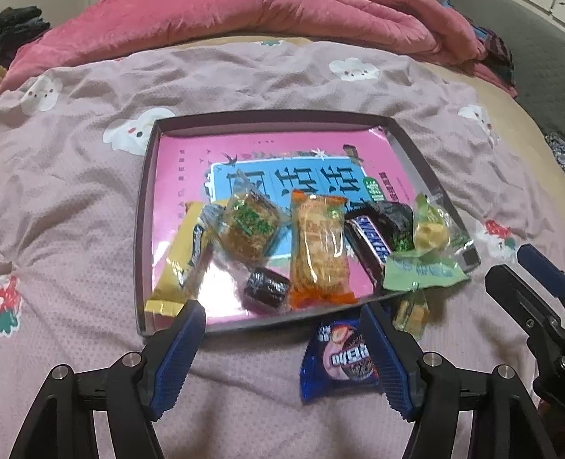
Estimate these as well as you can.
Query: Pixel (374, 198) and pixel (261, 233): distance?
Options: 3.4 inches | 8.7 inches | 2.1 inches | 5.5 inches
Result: 5.5 inches
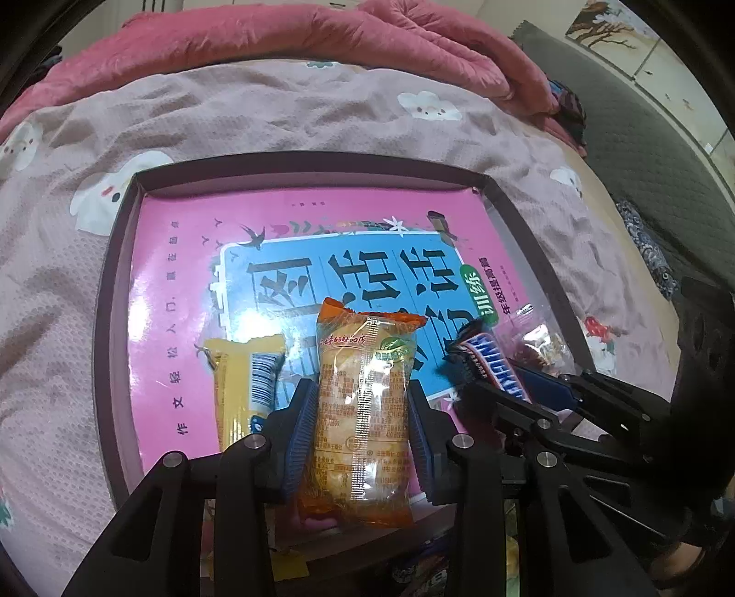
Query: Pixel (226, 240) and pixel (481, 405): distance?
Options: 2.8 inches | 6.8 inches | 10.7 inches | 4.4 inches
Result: 6.8 inches
